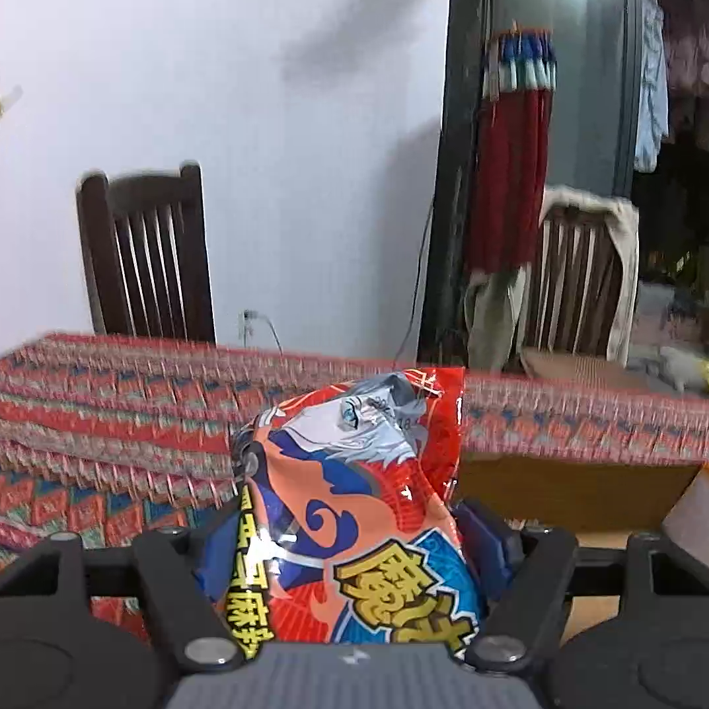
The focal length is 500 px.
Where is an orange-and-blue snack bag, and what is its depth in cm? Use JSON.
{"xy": [347, 542], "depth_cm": 12.4}
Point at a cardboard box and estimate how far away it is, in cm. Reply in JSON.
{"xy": [604, 503], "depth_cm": 33.0}
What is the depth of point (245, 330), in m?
1.57
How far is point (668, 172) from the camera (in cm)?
278.9
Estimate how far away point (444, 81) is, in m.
1.45
